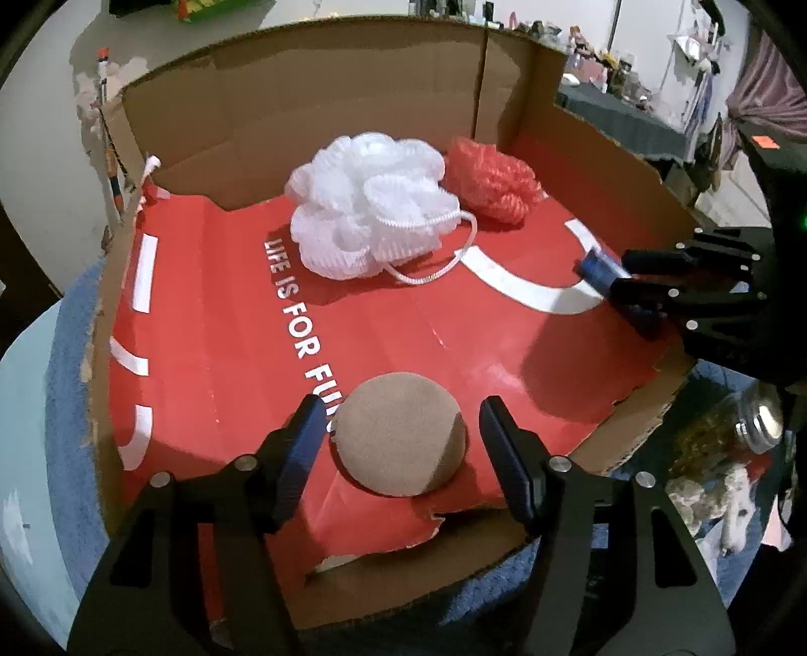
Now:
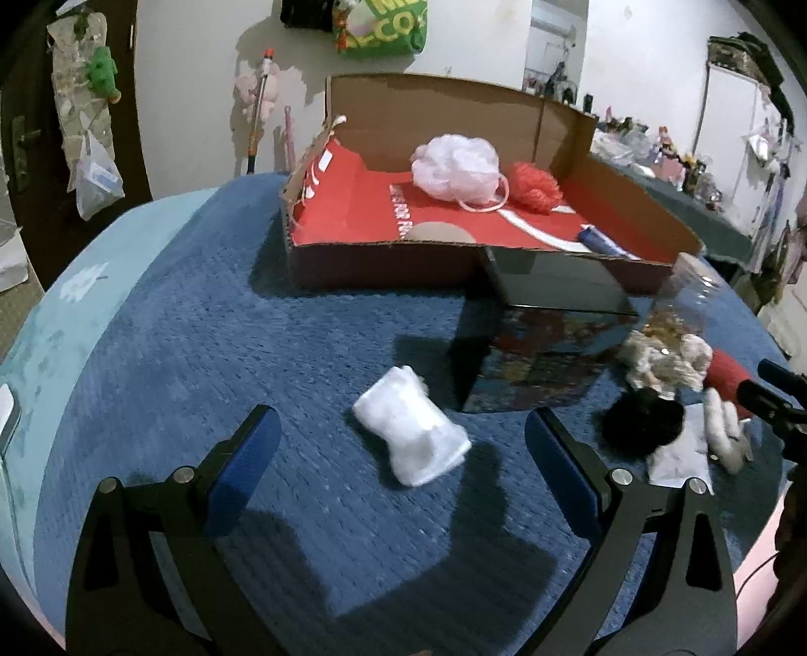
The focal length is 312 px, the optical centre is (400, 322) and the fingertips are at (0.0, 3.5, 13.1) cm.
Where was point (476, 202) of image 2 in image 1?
[420, 259]
